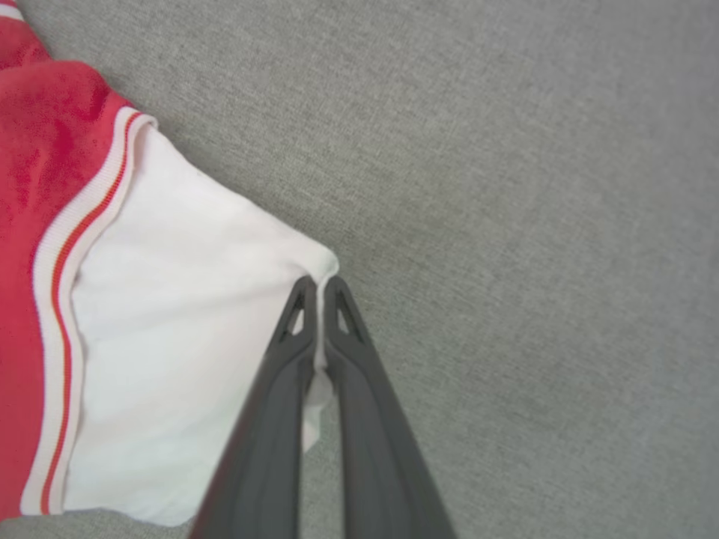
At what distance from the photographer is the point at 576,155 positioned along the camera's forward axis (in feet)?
0.561

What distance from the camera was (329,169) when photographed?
0.150 meters

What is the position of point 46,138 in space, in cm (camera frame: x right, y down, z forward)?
(-11.3, -4.8, 11.7)

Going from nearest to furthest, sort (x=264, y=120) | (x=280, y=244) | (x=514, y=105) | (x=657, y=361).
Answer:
(x=280, y=244) → (x=264, y=120) → (x=514, y=105) → (x=657, y=361)

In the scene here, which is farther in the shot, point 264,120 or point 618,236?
point 618,236

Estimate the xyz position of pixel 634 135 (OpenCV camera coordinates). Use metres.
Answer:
(0.125, -0.062, 0.177)

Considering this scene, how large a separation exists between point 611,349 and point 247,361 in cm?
16.3

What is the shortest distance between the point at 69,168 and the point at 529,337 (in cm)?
19.9

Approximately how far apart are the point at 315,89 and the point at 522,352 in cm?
14.4

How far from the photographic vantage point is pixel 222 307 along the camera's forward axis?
12.7 cm

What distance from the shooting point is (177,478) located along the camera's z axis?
0.435 feet

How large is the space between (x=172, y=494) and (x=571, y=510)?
0.593 feet

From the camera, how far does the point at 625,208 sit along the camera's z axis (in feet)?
0.581

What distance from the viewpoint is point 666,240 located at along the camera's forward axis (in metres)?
0.182

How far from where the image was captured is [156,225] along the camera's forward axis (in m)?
0.126

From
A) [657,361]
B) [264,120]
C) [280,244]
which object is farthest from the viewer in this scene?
[657,361]

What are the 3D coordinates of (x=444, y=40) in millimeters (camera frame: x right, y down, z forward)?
(36, -98, 158)

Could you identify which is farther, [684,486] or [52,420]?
[684,486]

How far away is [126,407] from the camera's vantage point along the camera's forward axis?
12.8 cm

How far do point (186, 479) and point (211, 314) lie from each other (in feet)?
0.218

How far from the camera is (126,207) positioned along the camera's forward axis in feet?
0.411

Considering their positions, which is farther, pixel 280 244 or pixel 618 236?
pixel 618 236

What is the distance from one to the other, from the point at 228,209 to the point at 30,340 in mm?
92
